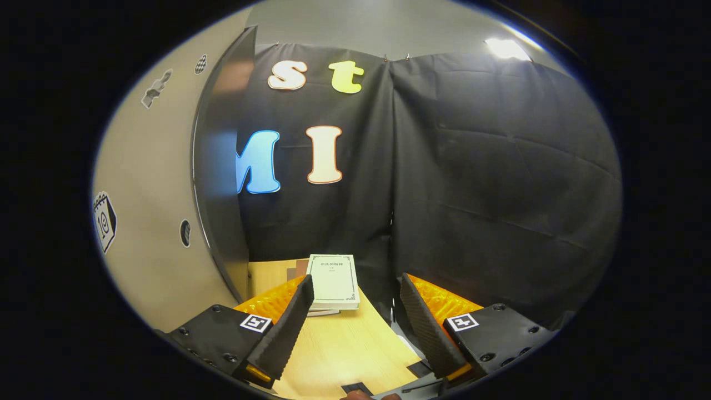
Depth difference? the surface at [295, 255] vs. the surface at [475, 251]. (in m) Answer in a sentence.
The surface at [295, 255] is 0.251 metres farther back.
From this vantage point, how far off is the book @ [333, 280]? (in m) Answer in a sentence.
It's 0.516 metres away.
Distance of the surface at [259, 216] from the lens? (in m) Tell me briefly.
About 0.709 metres from the camera.
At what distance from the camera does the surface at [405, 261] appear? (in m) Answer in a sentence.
It's about 0.812 metres away.
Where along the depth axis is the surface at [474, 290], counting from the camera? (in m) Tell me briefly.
Roughly 0.550 metres from the viewpoint.
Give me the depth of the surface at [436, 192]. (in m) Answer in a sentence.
The depth is 0.708 metres.
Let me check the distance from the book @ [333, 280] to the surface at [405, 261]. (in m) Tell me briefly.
Looks like 0.433 metres.
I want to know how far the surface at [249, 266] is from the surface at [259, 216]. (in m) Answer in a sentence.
It comes to 0.275 metres.
